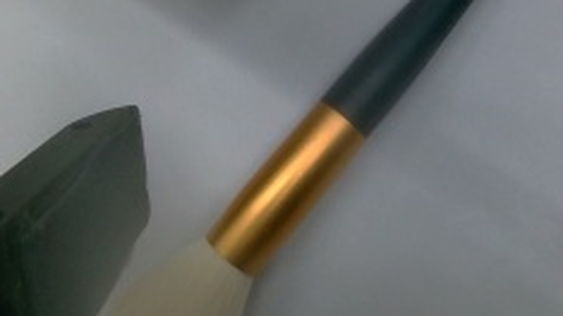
(1) Suppose a robot labels objects in order along a horizontal pass, and the gold ferrule at x=279, y=197 gets a later label than the makeup brush at x=178, y=310. Did it start at the left or right? Format: JSON
Solution: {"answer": "left"}
(2) Ranked by vertical place in the image, with rank 1 nearest the top edge, which of the makeup brush at x=178, y=310 or the gold ferrule at x=279, y=197 has the lower-numbered rank? Format: JSON
Solution: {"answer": "the gold ferrule"}
(3) Would nudging the makeup brush at x=178, y=310 rightward in the camera's view give it more room from the gold ferrule at x=279, y=197? Format: JSON
Solution: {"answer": "no"}
